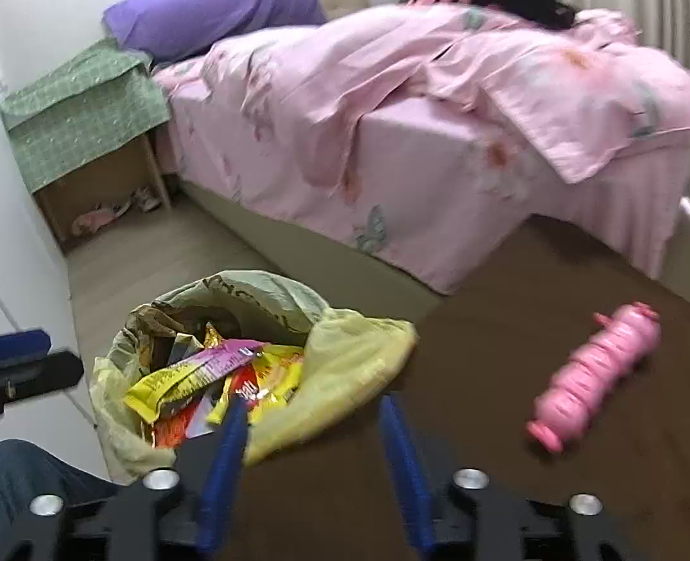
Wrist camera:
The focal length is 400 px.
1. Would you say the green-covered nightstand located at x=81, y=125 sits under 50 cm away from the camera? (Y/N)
N
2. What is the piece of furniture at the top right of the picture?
It is a bed with floral bedding.
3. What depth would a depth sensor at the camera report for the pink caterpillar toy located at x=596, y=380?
21.5 cm
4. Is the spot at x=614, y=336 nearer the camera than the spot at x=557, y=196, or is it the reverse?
the spot at x=614, y=336
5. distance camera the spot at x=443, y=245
57.0 cm
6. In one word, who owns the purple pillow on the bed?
Unknown
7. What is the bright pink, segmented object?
It is a pink toy that looks like a caterpillar.
